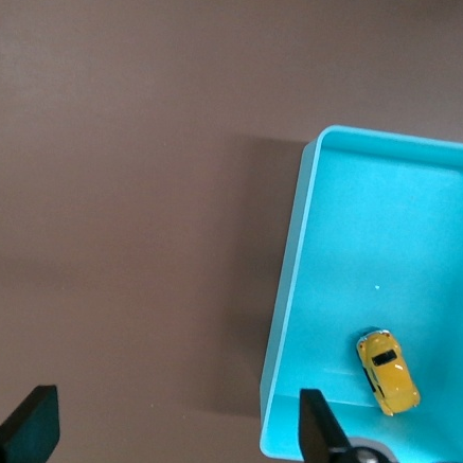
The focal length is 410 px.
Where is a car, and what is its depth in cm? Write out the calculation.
Position in the image: (387, 370)
Edge pixels: (372, 333), (404, 412)
Apparent span = √((404 - 372)² + (412 - 333)²) = 85 px
Actual span ≈ 10.0 cm
Depth = focal length · actual span / apparent span = 410 · 10.0 / 85 = 48.2 cm
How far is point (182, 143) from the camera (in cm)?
44.5
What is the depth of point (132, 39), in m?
0.424
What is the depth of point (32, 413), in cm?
12.8
